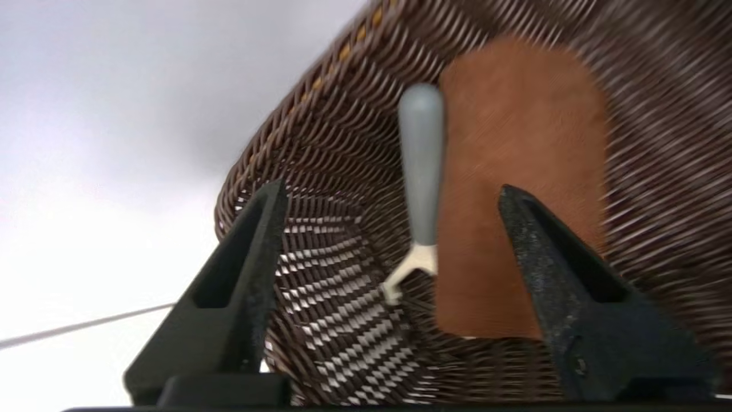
Operator: Is the gap between the camera and the rolled brown cloth at [522, 126] smaller than 40 cm? Format: JSON
Robot: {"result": true}
Operator: quick q: pixel [415, 384] under 29 cm from the cam? Format: JSON
Robot: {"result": true}
Operator: Let me know the depth of pixel [76, 392]. (in centimetres) Round it. Format: JSON
Robot: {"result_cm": 33}
Operator: Let me know whether pixel [478, 212] is farther from the camera than 8 cm. Format: JSON
Robot: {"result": true}
